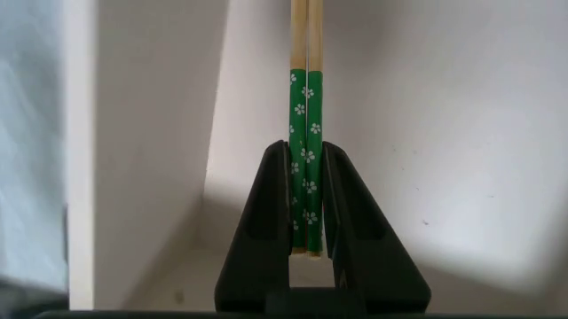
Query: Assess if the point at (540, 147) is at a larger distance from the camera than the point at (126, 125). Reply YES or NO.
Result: YES.
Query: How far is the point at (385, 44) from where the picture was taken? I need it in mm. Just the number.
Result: 225
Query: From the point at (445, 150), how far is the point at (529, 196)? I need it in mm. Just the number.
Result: 74
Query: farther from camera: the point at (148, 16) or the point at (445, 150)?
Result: point at (445, 150)
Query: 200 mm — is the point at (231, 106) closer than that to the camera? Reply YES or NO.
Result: NO.
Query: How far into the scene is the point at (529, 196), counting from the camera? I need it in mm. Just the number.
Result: 226
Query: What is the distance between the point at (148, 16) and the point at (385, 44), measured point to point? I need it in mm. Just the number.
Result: 169
